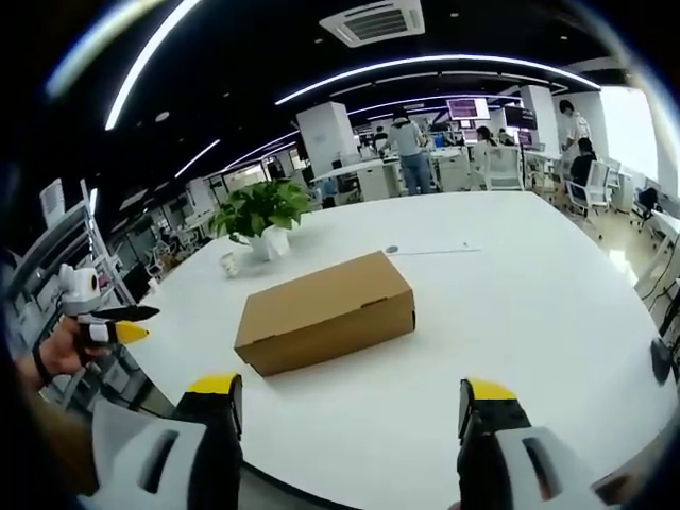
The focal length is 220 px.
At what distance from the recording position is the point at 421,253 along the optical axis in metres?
0.578

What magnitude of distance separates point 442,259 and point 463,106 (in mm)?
3229

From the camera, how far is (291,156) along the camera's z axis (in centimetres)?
554.4

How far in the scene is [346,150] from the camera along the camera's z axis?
4923 mm

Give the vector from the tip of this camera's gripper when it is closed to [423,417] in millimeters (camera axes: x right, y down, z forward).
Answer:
(83, 127, 108)

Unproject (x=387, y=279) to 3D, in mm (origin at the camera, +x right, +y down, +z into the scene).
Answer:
(60, 7, 359)

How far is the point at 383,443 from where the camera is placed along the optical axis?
0.219 meters

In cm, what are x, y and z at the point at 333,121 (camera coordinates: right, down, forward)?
(-41.3, -377.0, 454.6)

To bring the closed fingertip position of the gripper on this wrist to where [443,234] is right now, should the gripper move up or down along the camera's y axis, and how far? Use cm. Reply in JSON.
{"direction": "up", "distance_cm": 18.2}

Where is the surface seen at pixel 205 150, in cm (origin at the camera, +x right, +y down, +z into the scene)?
(-346.3, -300.6, 393.1)

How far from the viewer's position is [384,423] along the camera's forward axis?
24.4cm

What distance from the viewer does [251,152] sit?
17.631ft

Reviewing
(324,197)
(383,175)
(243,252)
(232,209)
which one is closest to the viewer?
(232,209)

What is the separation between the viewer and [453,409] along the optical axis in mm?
229

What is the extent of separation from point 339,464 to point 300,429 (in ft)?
0.266

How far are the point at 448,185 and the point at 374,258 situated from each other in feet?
9.892

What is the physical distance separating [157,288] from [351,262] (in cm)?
146.5

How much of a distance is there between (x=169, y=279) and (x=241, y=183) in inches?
221.50

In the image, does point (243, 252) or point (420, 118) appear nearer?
point (243, 252)

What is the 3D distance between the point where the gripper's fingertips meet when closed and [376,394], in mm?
197

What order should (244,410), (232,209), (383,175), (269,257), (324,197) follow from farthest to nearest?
(324,197) → (383,175) → (269,257) → (232,209) → (244,410)

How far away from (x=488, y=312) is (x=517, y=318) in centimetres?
5.9

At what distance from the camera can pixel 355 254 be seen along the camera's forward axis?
26.43 inches

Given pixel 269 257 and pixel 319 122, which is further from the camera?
pixel 319 122

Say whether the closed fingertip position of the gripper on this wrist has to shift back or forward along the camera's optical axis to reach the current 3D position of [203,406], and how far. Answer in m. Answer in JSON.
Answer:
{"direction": "back", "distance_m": 0.063}

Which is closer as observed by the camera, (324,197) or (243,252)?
(243,252)

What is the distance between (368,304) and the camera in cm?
32.0
